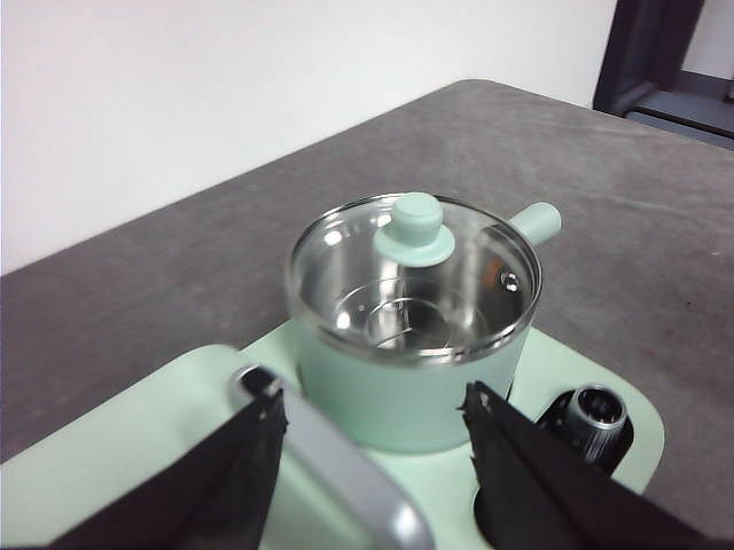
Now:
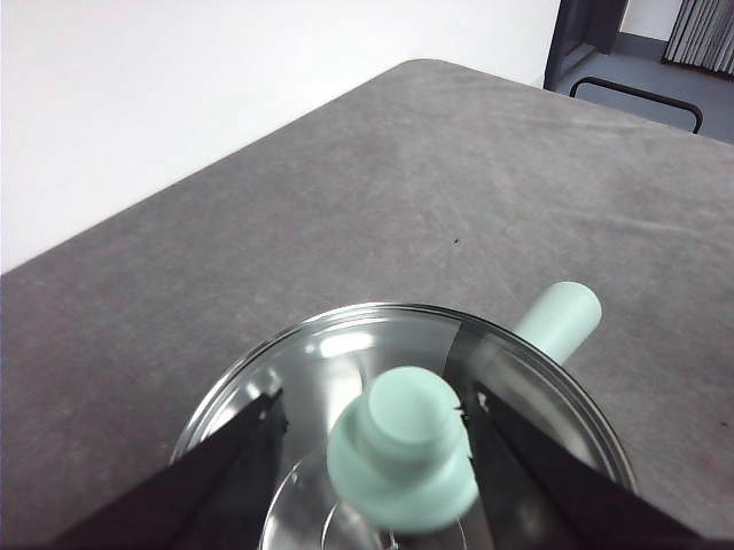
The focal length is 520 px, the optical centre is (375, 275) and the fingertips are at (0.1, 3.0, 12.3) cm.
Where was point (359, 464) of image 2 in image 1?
[390, 241]
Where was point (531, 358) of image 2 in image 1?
[502, 226]
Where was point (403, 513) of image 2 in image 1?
[412, 258]
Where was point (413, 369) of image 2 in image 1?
[423, 193]
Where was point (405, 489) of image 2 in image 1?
[413, 247]
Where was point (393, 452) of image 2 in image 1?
[408, 223]
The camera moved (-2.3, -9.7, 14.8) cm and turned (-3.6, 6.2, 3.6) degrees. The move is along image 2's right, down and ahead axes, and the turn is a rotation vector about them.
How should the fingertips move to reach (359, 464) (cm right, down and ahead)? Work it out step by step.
In image 1: (390, 241)
Lens distortion: small
Without the rotation = (390, 241) rotated by (3.6, -6.2, -3.6) degrees = (330, 209)
Shift in y = 209 - 464 = -255 px
Pixels from centre = 209 - 275 = -66 px
Depth = (focal length · move down - pixels from centre · move ahead) / shift = (520 · (-9.7) - (-66) · 14.8) / (-255) = (-5044 - (-976.8)) / (-255) = -4067.2 / (-255) = 15.9 cm
Right of the camera = (x - centre x) · depth / focal length = (359 - 375) · 15.9 / 520 = -0.5 cm
Down from the camera = (y - centre y) · depth / focal length = (464 - 275) · 15.9 / 520 = 5.8 cm
Offset = (right, down, depth) - fingertips = (-0.5, 5.8, 15.9) - (0.1, 3.0, 12.3) = (-0.6, 2.8, 3.6) cm
Between the fingers? no
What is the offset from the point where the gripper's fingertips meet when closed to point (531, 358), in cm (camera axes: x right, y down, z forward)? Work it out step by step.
In image 1: (502, 226)
Lens distortion: small
Without the rotation = (502, 226) rotated by (3.6, -6.2, -3.6) degrees = (440, 188)
Shift in y = 188 - 358 = -170 px
Pixels from centre = 188 - 275 = -87 px
Depth = (focal length · move down - pixels from centre · move ahead) / shift = (520 · (-9.7) - (-87) · 14.8) / (-170) = (-5044 - (-1287.6)) / (-170) = -3756.4 / (-170) = 22.1 cm
Right of the camera = (x - centre x) · depth / focal length = (531 - 375) · 22.1 / 520 = 6.6 cm
Down from the camera = (y - centre y) · depth / focal length = (358 - 275) · 22.1 / 520 = 3.5 cm
Offset = (right, down, depth) - fingertips = (6.6, 3.5, 22.1) - (0.1, 3.0, 12.3) = (6.5, 0.5, 9.8) cm
Between the fingers? no
